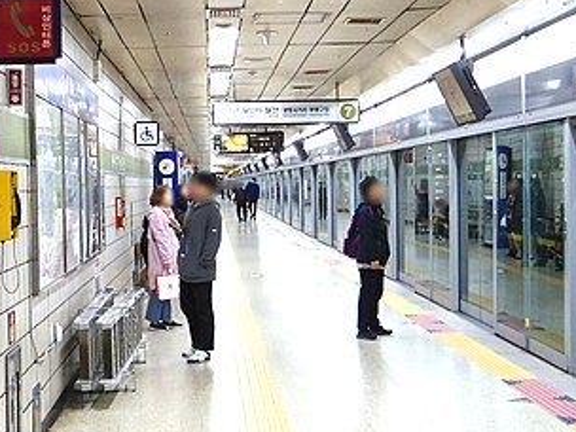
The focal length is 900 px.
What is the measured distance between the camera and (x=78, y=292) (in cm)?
698

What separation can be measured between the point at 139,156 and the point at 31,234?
30.9 ft

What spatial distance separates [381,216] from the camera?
857 centimetres

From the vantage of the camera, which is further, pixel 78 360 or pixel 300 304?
pixel 300 304

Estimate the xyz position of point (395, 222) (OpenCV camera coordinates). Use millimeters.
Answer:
(1604, 90, 14008)

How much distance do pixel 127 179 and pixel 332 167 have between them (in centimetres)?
902

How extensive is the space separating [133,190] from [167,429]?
26.7 ft

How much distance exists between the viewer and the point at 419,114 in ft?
36.5

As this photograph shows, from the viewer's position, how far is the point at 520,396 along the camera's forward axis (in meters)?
6.35

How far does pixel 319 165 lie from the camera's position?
23170mm

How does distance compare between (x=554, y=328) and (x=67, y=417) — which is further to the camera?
(x=554, y=328)

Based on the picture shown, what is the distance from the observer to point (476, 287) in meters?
10.0

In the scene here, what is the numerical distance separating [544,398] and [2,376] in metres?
3.72

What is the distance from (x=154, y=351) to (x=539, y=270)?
3.41 m

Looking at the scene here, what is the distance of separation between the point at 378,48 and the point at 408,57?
2.01 ft

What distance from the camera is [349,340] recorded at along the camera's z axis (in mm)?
8478

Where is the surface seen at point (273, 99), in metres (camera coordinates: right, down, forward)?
(-0.27, -2.08, 15.99)

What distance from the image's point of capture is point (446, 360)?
756 cm

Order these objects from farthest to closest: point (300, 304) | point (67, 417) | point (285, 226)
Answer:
1. point (285, 226)
2. point (300, 304)
3. point (67, 417)

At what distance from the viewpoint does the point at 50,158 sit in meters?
5.51

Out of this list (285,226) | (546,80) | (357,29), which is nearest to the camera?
(546,80)

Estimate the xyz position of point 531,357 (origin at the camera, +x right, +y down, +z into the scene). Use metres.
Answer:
(2.02, 1.18, 7.87)

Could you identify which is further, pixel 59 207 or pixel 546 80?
pixel 546 80
